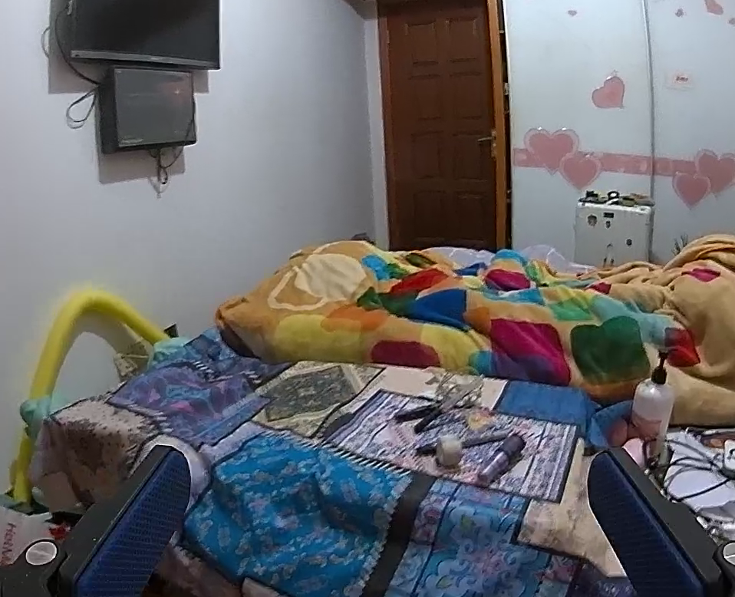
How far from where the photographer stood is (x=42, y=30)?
3.306 ft

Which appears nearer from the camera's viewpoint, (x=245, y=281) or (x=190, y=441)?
(x=190, y=441)

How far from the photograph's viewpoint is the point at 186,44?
1481mm

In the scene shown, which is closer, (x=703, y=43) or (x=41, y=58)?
(x=41, y=58)

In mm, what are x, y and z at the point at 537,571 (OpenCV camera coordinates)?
(181, 291, 423)

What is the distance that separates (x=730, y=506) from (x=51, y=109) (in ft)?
5.994

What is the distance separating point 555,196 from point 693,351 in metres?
1.703

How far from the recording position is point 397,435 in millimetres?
646

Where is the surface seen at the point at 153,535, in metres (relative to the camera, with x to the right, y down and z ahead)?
(-0.049, 0.053, 0.089)

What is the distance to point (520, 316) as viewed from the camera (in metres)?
0.879

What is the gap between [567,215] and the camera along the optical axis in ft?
7.543

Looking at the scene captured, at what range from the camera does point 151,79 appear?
1378 millimetres

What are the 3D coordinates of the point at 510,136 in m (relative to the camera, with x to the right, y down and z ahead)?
(0.743, -0.855, 2.313)

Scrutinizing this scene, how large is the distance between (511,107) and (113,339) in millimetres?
2132

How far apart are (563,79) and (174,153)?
188.4cm

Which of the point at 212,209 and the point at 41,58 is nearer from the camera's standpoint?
the point at 41,58

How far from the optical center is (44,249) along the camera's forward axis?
1.166 meters

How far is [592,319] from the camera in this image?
0.827 metres

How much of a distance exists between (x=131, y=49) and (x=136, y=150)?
0.360 meters

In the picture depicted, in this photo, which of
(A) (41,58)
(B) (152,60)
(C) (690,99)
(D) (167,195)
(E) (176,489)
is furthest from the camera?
(C) (690,99)

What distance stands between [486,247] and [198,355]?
2.453 metres

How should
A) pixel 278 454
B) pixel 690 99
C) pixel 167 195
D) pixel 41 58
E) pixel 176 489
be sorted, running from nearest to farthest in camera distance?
pixel 176 489
pixel 278 454
pixel 41 58
pixel 167 195
pixel 690 99

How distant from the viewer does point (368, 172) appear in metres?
3.256
